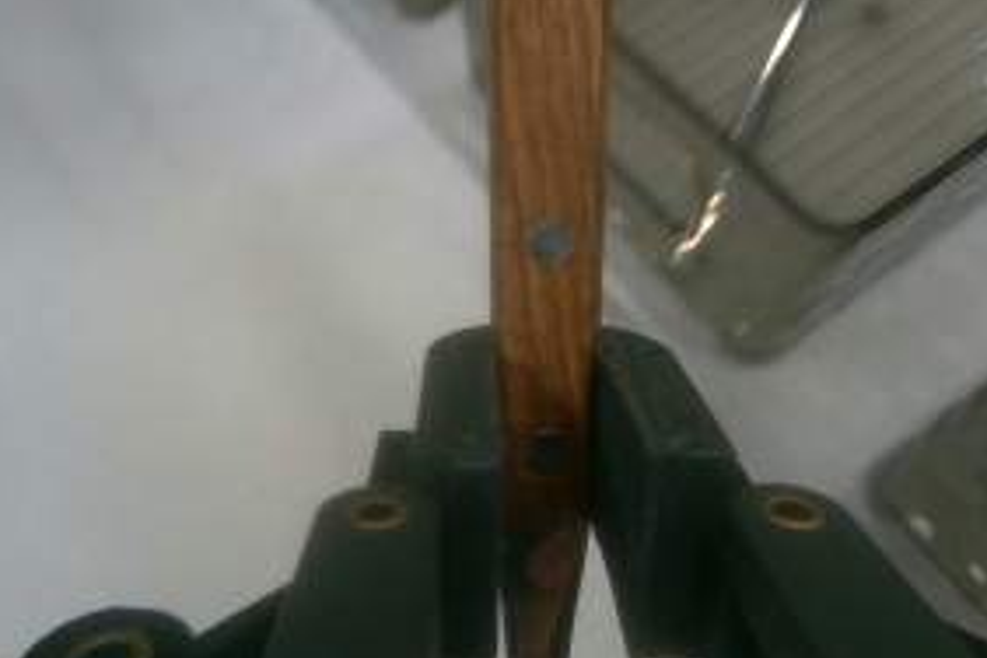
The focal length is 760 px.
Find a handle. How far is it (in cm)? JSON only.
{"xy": [547, 180], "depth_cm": 7.9}
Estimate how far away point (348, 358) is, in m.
0.239
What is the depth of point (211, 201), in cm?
26.8
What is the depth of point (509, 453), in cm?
8.9
